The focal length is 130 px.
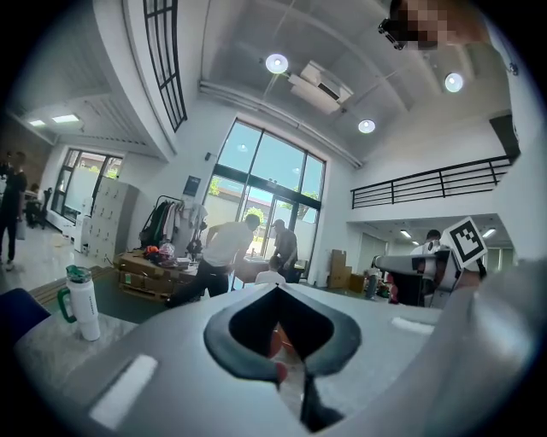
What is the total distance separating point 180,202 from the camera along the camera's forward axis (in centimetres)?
223.7

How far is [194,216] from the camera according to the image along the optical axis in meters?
2.27

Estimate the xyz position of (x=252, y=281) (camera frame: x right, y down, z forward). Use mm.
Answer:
(-362, 991, 1980)

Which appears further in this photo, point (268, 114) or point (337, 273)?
point (337, 273)

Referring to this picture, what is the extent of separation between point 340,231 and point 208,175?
429.3 centimetres

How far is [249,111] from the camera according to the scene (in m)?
3.12

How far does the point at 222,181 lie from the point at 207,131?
138.7cm

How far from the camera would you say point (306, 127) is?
335.2 cm

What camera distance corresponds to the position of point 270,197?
11.884 ft

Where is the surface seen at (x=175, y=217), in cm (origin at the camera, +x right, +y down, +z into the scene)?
(-188.2, -6.7, 210.4)

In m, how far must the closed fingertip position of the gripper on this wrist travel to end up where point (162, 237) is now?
2.67

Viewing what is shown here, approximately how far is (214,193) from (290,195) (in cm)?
211.0

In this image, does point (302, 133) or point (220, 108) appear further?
point (302, 133)

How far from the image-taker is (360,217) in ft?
12.78

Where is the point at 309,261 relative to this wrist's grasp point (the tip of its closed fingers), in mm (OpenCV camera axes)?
(1111, 1258, 3839)

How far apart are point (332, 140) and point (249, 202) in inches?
133.65

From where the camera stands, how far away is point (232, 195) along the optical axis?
126.27 inches

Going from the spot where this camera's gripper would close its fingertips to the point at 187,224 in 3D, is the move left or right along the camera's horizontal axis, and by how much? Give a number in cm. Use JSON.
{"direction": "left", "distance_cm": 177.7}

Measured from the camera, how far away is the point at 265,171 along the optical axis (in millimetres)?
3562

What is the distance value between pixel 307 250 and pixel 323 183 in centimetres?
236.3

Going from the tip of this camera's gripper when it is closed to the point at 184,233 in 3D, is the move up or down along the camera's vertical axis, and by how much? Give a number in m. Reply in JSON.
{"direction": "down", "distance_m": 0.207}

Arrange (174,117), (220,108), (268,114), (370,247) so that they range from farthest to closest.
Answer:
(370,247) → (268,114) → (220,108) → (174,117)

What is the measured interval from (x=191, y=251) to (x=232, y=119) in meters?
3.53

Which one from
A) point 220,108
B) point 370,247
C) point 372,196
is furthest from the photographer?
point 370,247

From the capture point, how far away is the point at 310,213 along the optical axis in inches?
160.92

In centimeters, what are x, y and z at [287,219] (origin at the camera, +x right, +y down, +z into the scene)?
(37.8, -2.7, 378.6)

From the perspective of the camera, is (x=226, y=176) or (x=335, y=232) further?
(x=335, y=232)
